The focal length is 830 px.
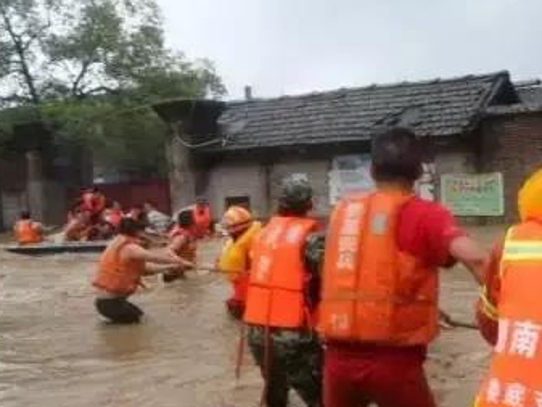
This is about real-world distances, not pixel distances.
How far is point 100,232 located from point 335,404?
726 inches

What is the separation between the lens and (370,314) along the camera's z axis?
132 inches

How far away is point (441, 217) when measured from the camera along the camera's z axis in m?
3.33

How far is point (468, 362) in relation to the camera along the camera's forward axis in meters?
6.83

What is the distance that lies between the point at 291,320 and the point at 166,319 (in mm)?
5385

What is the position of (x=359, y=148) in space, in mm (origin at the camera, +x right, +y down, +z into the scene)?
(2035, -1258, 19103)

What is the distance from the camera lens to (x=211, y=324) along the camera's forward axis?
32.5 ft

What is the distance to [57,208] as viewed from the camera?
2914 cm

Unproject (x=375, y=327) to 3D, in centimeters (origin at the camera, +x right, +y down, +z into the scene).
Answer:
(42, 50, 334)

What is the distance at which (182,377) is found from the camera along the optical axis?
24.1 feet

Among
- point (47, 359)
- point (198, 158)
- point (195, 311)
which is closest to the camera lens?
point (47, 359)

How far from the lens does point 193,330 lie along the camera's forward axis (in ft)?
31.5

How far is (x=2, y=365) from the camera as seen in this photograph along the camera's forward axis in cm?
851

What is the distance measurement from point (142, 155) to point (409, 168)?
25.6 m

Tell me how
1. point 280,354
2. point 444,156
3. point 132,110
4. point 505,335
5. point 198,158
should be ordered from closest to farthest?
point 505,335
point 280,354
point 444,156
point 198,158
point 132,110

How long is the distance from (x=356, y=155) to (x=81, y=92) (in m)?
14.0

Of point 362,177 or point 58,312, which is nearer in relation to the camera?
point 58,312

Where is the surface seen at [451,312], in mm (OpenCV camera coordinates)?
(2046, 1245, 9301)

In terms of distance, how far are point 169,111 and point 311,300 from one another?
16892 millimetres

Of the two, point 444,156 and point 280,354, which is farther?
point 444,156

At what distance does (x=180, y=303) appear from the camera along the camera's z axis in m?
11.7

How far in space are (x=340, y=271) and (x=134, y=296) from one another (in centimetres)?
931
